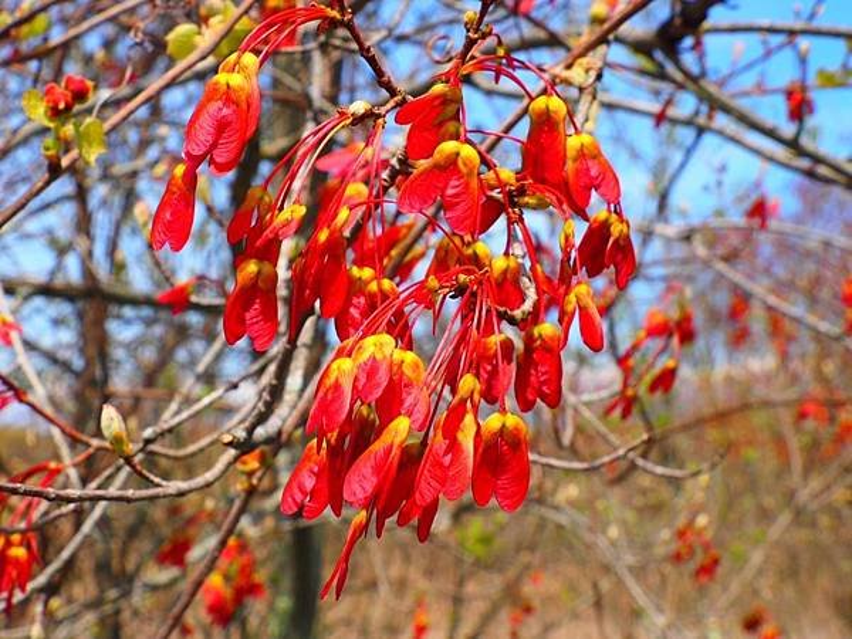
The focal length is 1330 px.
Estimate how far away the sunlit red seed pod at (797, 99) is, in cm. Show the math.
Edges: (795, 80), (800, 122)
Physical size ≈ 6.2 cm
Size in the image = √((800 - 795)² + (122 - 80)²) = 42 px
Depth = focal length · physical size / size in the image = 1330 · 6.2 / 42 = 196.3 cm
